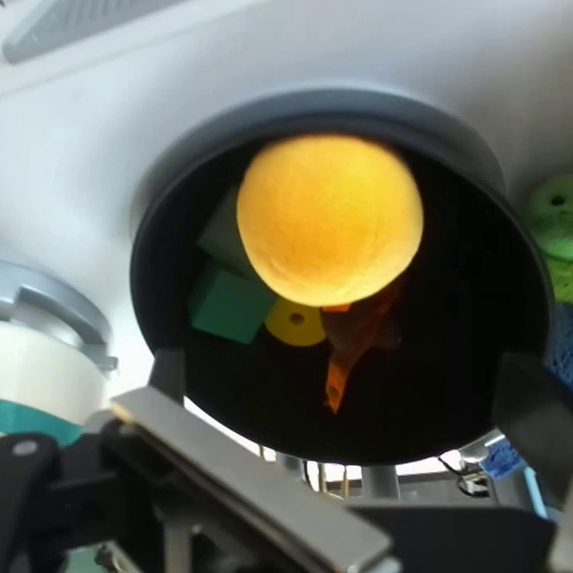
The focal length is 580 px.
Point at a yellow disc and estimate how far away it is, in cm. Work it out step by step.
Pixel: (291, 321)
Edge pixels: (267, 316), (325, 333)
Span in pixels = sqrt((325 - 267)^2 + (333 - 316)^2) = 60 px
True span: about 3.0 cm
Distance from the camera = focal length * true span / span in pixels = 580 * 3.0 / 60 = 29.0 cm
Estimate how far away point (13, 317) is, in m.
0.27
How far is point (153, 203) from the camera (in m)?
0.22
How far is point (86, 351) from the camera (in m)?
0.30
